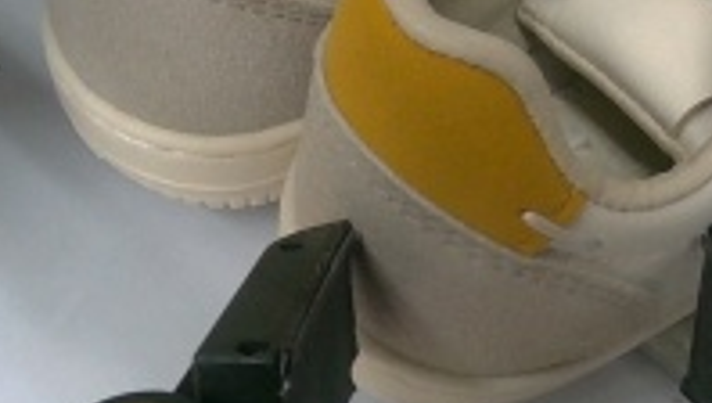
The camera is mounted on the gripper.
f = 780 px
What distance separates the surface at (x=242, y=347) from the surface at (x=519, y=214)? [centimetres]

3.7 cm.

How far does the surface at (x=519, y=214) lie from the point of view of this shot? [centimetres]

9.1 cm.

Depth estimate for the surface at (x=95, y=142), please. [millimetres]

145 mm.

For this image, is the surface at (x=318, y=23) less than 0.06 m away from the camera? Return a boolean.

False

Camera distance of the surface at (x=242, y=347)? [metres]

0.072 m.

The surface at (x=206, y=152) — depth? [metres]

0.137 m.

